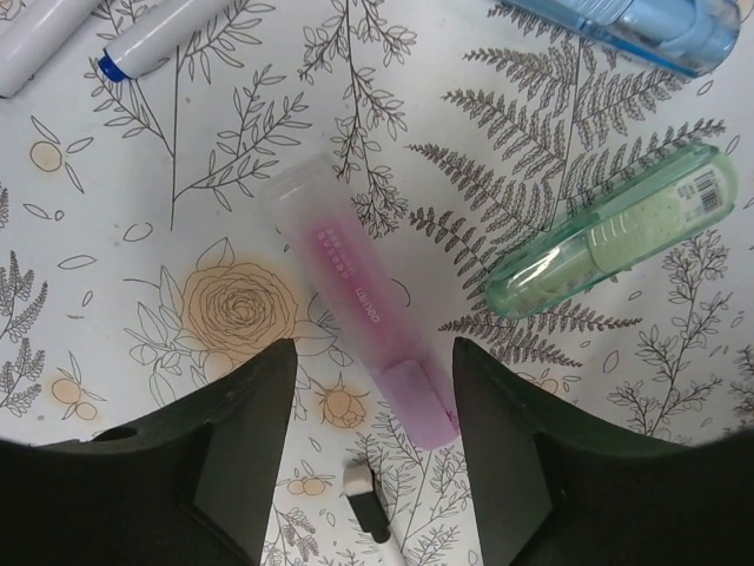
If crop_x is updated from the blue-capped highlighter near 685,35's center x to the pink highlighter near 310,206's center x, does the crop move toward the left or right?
Left
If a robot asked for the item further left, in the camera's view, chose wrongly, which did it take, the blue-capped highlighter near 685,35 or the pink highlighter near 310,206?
The blue-capped highlighter
